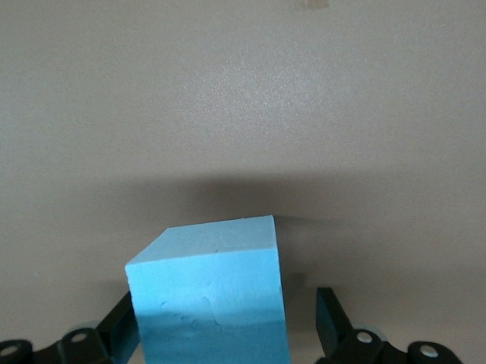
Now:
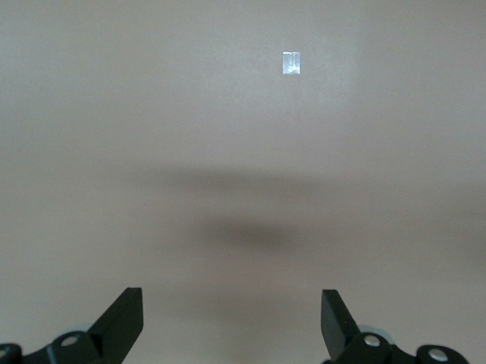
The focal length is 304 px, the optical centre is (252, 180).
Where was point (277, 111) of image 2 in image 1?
[289, 118]
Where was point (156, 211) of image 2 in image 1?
out of view
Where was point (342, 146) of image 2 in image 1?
[475, 182]
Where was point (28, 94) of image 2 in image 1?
out of view
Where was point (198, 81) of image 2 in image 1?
[72, 74]
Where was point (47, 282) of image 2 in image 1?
out of view
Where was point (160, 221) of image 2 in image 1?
out of view
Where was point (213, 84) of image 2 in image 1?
[110, 74]
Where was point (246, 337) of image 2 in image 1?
out of view
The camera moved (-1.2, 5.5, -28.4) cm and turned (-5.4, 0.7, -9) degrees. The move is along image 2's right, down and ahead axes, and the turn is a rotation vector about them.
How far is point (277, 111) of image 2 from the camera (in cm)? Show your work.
Same point in image 1: (289, 118)
Lens distortion: small
Without the rotation = (289, 118) rotated by (5.4, -0.7, 9) degrees = (298, 94)
Disparity in x = 298 − 277 = 21 px
Pixels from centre = 298 − 252 = 46 px
Depth = (focal length × move right − pixels from centre × move ahead) / disparity = (304 × (-1.2) − 46 × (-28.4)) / 21 = (-364.8 − (-1306.4)) / 21 = 941.6 / 21 = 44.8 cm
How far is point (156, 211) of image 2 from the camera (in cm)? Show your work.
Same point in image 1: out of view, so can't triangulate
Estimated depth ≈ 48.5 cm
